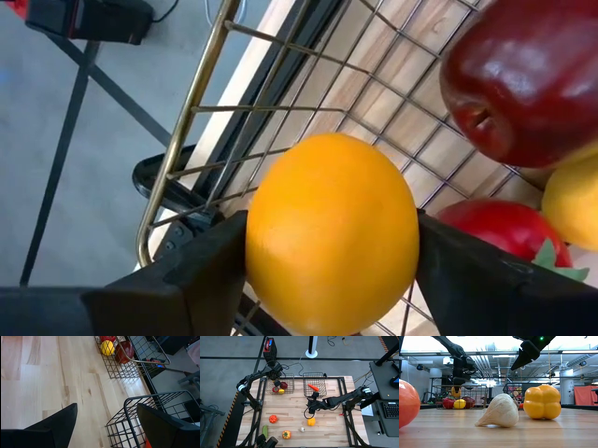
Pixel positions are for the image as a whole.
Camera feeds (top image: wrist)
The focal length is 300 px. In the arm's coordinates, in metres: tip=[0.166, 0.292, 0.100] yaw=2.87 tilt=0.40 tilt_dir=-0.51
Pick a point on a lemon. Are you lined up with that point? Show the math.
Lemon: at (572, 200)
Going straight down, the gripper lands at: (330, 223)
Offset right in the picture ≈ 0.095 m
Offset up in the picture ≈ -0.004 m
Picture right, in the arm's axes = (cos(yaw), sin(yaw)) = (cos(2.87), sin(2.87)) = (-0.963, 0.268)
Picture up, in the arm's axes = (-sin(yaw), cos(yaw)) = (-0.268, -0.963)
Move = offset right × picture right + offset up × picture up = 0.095 × (-0.963, 0.268) + (-0.004) × (-0.268, -0.963) = (-0.090, 0.029) m
Goal = tip + move = (0.166, 0.292) + (-0.090, 0.029) = (0.076, 0.321) m
Length of the move = √((-0.090)² + 0.029²) = 0.095 m
Lined up (within 0.02 m)? 0.095 ≥ 0.02, so no
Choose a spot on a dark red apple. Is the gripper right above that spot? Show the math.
Dark red apple: at (528, 75)
Going straight down, the gripper lands at: (330, 223)
Offset right in the picture ≈ 0.061 m
Offset up in the picture ≈ 0.051 m
Picture right, in the arm's axes = (cos(yaw), sin(yaw)) = (cos(2.87), sin(2.87)) = (-0.963, 0.268)
Picture up, in the arm's axes = (-sin(yaw), cos(yaw)) = (-0.268, -0.963)
Move = offset right × picture right + offset up × picture up = 0.061 × (-0.963, 0.268) + 0.051 × (-0.268, -0.963) = (-0.072, -0.033) m
Goal = tip + move = (0.166, 0.292) + (-0.072, -0.033) = (0.094, 0.259) m
Length of the move = √((-0.072)² + (-0.033)²) = 0.079 m
Lined up (within 0.02 m)? 0.079 ≥ 0.02, so no
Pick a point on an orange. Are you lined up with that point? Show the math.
Orange: at (332, 234)
Going straight down, the gripper lands at: (330, 223)
Offset right in the picture ≈ 0.010 m
Offset up in the picture ≈ 0.011 m, after correcting for the viewing angle (in raw pixels, the point is below the landing spot)
Picture right, in the arm's axes = (cos(yaw), sin(yaw)) = (cos(2.87), sin(2.87)) = (-0.963, 0.268)
Picture up, in the arm's axes = (-sin(yaw), cos(yaw)) = (-0.268, -0.963)
Move = offset right × picture right + offset up × picture up = 0.010 × (-0.963, 0.268) + 0.011 × (-0.268, -0.963) = (-0.013, -0.008) m
Goal = tip + move = (0.166, 0.292) + (-0.013, -0.008) = (0.153, 0.284) m
Length of the move = √((-0.013)² + (-0.008)²) = 0.015 m
Lined up (within 0.02 m)? 0.015 < 0.02, so yes
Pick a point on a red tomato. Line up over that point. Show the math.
Red tomato: at (496, 229)
Going straight down, the gripper lands at: (330, 223)
Offset right in the picture ≈ 0.064 m
Offset up in the picture ≈ -0.017 m
Picture right, in the arm's axes = (cos(yaw), sin(yaw)) = (cos(2.87), sin(2.87)) = (-0.963, 0.268)
Picture up, in the arm's axes = (-sin(yaw), cos(yaw)) = (-0.268, -0.963)
Move = offset right × picture right + offset up × picture up = 0.064 × (-0.963, 0.268) + (-0.017) × (-0.268, -0.963) = (-0.057, 0.034) m
Goal = tip + move = (0.166, 0.292) + (-0.057, 0.034) = (0.109, 0.326) m
Length of the move = √((-0.057)² + 0.034²) = 0.066 m
Already lined up (within 0.02 m)? 0.066 ≥ 0.02, so no
